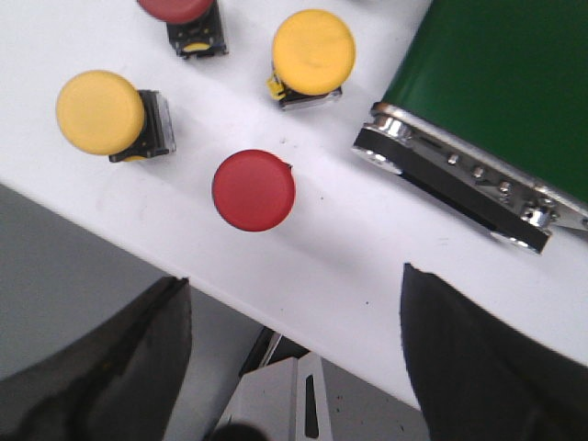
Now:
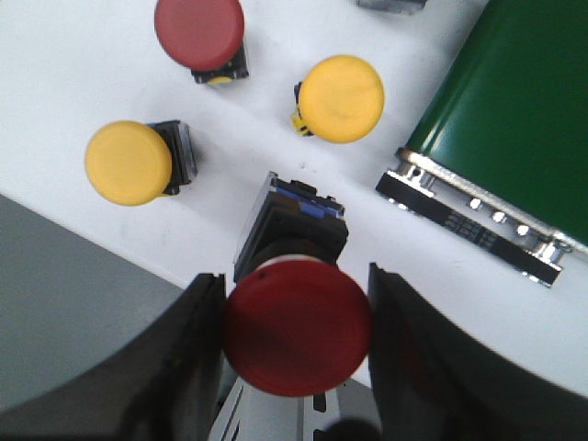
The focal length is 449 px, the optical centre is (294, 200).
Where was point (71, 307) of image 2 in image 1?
[58, 342]
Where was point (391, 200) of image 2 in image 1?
[369, 154]
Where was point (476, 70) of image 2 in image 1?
[447, 20]
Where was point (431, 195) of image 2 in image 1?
[409, 146]
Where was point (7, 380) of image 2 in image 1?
out of view
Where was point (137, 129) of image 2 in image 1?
[111, 77]
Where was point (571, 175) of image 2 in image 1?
[548, 126]
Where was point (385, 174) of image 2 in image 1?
[362, 129]
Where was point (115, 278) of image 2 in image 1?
[105, 311]
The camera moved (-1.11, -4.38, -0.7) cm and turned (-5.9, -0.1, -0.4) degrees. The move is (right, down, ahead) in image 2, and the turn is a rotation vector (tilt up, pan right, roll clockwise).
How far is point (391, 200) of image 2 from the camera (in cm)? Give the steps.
Match in image 1: (369, 154)
Lens distortion: small
Without the rotation = (369, 154) rotated by (5.9, 0.1, 0.4) degrees = (372, 107)
Disparity in y = 107 - 200 = -93 px
Pixels from centre = 107 - 200 = -93 px
Depth = (focal length · move down - pixels from centre · move ahead) / disparity = (449 · (-4.38) - (-93) · (-0.7)) / (-93) = (-1966.62 - 65.1) / (-93) = -2031.72 / (-93) = 21.8 cm
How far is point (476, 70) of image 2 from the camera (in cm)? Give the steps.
Match in image 1: (447, 20)
Lens distortion: small
Without the rotation = (447, 20) rotated by (5.9, 0.1, 0.4) degrees = (457, -35)
Disparity in y = -35 - 70 = -105 px
Pixels from centre = -35 - 200 = -235 px
Depth = (focal length · move down - pixels from centre · move ahead) / disparity = (449 · (-4.38) - (-235) · (-0.7)) / (-105) = (-1966.62 - 164.5) / (-105) = -2131.12 / (-105) = 20.3 cm
